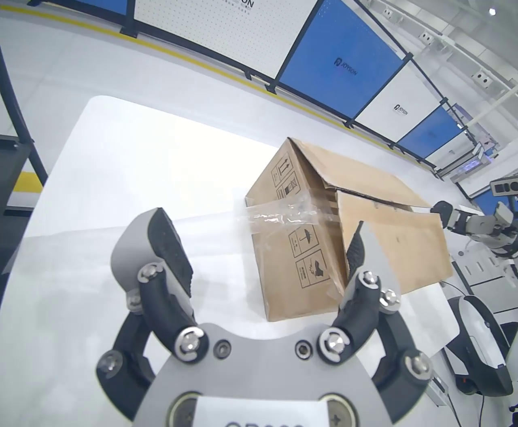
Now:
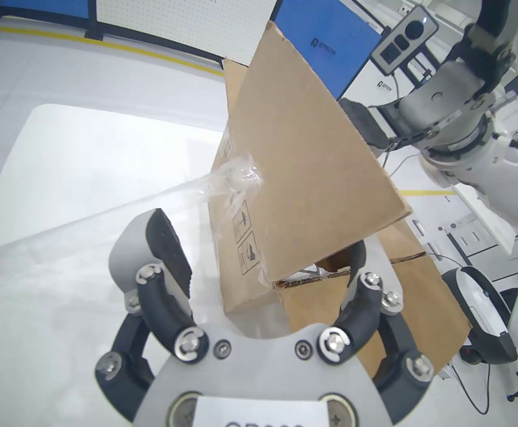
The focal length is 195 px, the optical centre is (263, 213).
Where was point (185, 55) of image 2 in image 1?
[213, 61]
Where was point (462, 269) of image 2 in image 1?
[465, 297]
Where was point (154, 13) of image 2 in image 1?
[190, 18]
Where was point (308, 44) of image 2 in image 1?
[332, 63]
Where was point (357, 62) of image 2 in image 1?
[376, 84]
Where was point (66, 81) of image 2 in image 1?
[100, 73]
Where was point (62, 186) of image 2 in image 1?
[121, 177]
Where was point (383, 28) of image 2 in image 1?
[406, 54]
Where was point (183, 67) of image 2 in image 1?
[211, 73]
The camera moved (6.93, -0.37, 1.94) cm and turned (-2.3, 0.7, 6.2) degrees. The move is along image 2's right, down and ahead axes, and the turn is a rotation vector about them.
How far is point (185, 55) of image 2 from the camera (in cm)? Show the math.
Same point in image 1: (213, 61)
Lens distortion: too large to triangulate
Estimated depth: about 193.2 cm
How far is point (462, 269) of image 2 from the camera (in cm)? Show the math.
Same point in image 1: (465, 297)
Lens distortion: too large to triangulate
Estimated depth: about 147.0 cm
